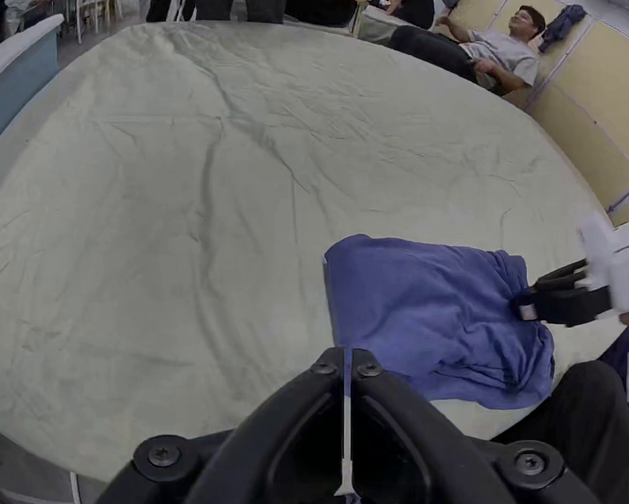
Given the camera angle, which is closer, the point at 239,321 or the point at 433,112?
the point at 239,321

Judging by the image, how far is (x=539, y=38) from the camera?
0.961m

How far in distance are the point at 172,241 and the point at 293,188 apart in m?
0.153

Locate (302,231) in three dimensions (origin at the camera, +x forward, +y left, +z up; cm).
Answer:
(28.6, 1.4, 2.3)

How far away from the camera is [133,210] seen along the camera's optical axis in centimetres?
25.3

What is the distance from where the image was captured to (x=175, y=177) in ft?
0.941

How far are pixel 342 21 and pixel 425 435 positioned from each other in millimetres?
1510

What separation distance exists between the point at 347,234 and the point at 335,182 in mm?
82

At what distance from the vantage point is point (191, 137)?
32.4 centimetres

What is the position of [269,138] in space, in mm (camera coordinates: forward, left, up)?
(352, 68, 161)

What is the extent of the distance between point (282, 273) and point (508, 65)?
176.1 cm

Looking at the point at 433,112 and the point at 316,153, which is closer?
the point at 316,153

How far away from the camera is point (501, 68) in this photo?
3.258 feet

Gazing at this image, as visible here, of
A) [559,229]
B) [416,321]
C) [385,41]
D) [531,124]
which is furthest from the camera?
[385,41]

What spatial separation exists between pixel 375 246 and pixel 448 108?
0.578 m

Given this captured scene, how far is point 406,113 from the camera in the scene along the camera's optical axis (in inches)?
19.17

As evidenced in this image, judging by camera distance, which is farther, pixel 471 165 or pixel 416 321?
pixel 471 165

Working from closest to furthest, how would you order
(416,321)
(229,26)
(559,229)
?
(416,321)
(559,229)
(229,26)

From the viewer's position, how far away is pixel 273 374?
0.680 feet

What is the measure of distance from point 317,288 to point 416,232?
154mm

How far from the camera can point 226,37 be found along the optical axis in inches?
21.80

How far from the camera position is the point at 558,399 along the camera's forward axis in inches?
8.52

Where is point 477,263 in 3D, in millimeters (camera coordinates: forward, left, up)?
(260, -185, -16)
